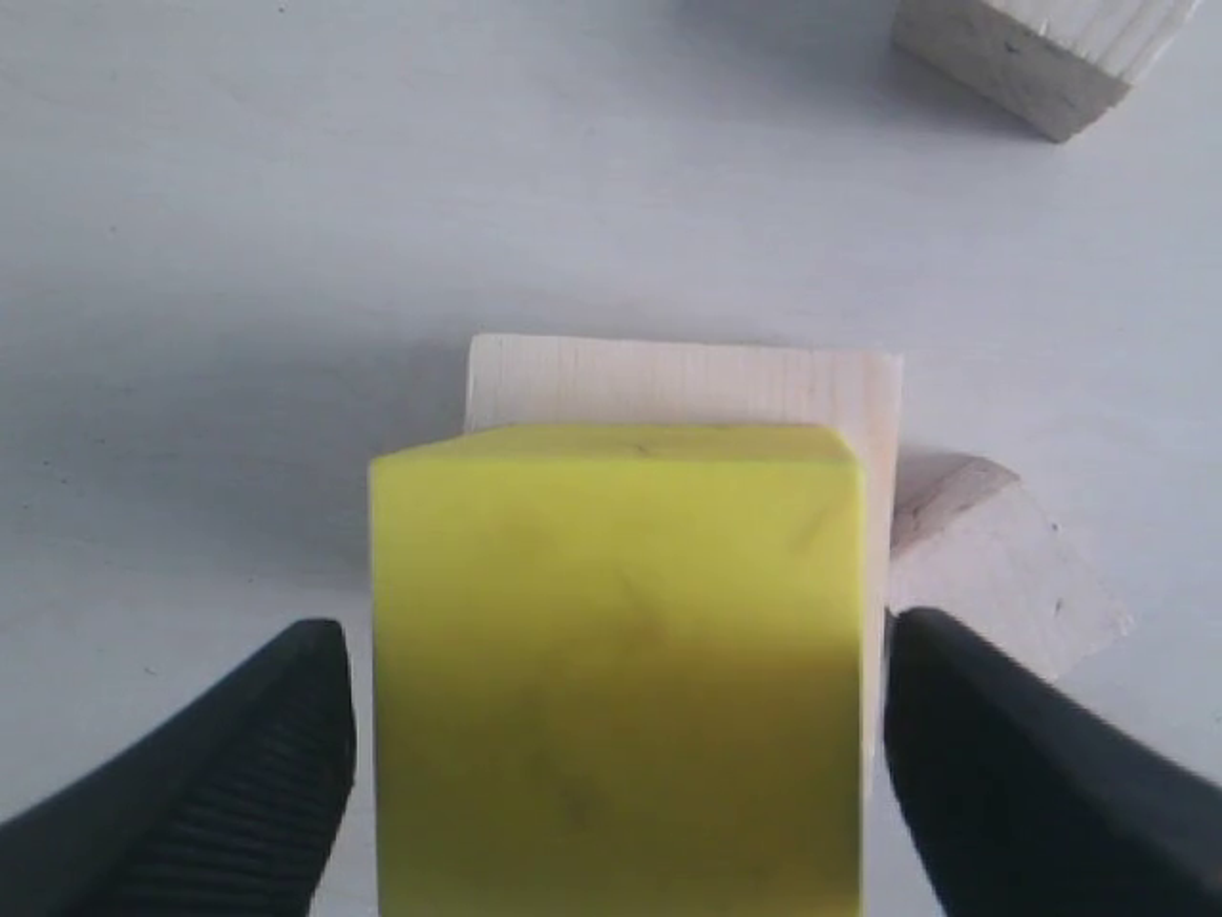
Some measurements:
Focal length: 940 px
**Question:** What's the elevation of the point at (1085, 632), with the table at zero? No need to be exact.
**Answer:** 40 mm

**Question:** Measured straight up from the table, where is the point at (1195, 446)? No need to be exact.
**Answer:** 0 mm

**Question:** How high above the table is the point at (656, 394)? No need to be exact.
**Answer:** 80 mm

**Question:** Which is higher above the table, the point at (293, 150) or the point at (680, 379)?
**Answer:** The point at (680, 379)

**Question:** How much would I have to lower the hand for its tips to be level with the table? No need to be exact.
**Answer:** 133 mm

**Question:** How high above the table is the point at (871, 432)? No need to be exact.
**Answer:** 79 mm

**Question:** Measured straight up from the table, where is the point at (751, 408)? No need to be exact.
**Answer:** 80 mm

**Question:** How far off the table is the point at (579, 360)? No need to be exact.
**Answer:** 79 mm

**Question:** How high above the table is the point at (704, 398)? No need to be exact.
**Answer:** 80 mm

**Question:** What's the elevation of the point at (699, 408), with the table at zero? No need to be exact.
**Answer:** 80 mm

